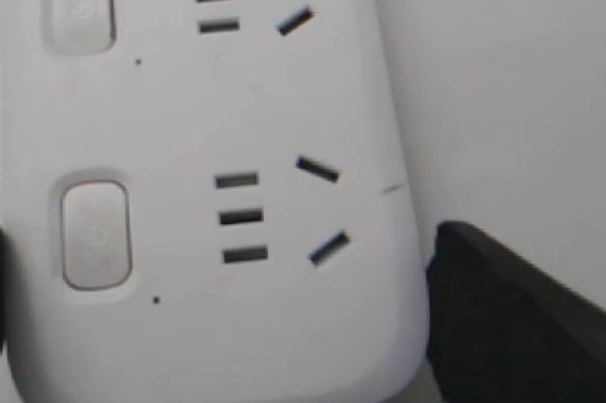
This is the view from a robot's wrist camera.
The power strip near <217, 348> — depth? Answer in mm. 110 mm
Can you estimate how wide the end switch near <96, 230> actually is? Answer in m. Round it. 0.01 m
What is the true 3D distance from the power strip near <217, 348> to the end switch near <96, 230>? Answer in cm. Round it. 3 cm
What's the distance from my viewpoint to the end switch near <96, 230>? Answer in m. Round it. 0.11 m
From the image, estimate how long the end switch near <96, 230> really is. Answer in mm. 17 mm
